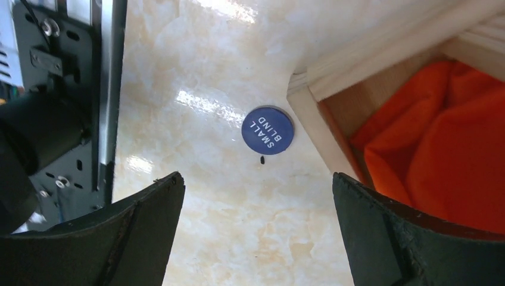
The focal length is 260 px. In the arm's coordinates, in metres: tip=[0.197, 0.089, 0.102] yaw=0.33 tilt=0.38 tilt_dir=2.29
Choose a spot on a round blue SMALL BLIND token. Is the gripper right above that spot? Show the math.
Round blue SMALL BLIND token: at (267, 124)
Going straight down, the gripper lands at: (271, 114)
Error right in the image: about -0.003 m
Error up in the image: about -0.011 m
Image right, in the arm's axes = (cos(yaw), sin(yaw)) = (cos(0.33), sin(0.33)) = (0.946, 0.324)
Image up, in the arm's axes = (-sin(yaw), cos(yaw)) = (-0.324, 0.946)
Move = error right * image right + error up * image up = -0.003 * (0.946, 0.324) + (-0.011) * (-0.324, 0.946) = (0.001, -0.011) m
Target = tip + move = (0.197, 0.089) + (0.001, -0.011) = (0.198, 0.078) m
Distance to move = sqrt(0.001^2 + (-0.011)^2) = 0.011 m
Lined up (within 0.02 m)? 0.011 < 0.02, so yes
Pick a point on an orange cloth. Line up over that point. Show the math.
Orange cloth: at (453, 98)
Going straight down, the gripper lands at: (271, 114)
Error right in the image: about 0.122 m
Error up in the image: about 0.034 m
Image right, in the arm's axes = (cos(yaw), sin(yaw)) = (cos(0.33), sin(0.33)) = (0.946, 0.324)
Image up, in the arm's axes = (-sin(yaw), cos(yaw)) = (-0.324, 0.946)
Move = error right * image right + error up * image up = 0.122 * (0.946, 0.324) + 0.034 * (-0.324, 0.946) = (0.104, 0.072) m
Target = tip + move = (0.197, 0.089) + (0.104, 0.072) = (0.301, 0.161) m
Distance to move = sqrt(0.104^2 + 0.072^2) = 0.126 m
Lined up before the move (within 0.02 m)? 0.126 >= 0.02, so no
